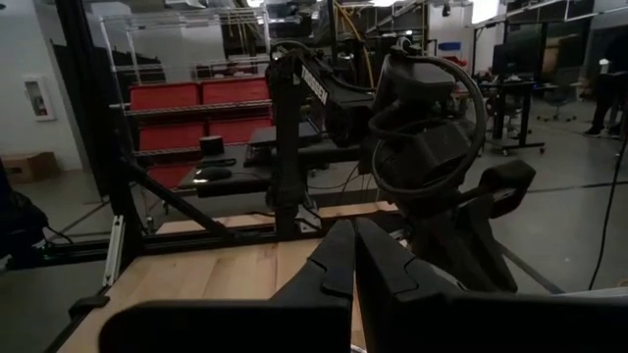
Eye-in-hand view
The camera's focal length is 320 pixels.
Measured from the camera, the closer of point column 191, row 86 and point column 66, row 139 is point column 191, row 86.
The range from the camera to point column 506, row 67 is 4.1 m.
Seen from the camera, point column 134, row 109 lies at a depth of 2.5 m.
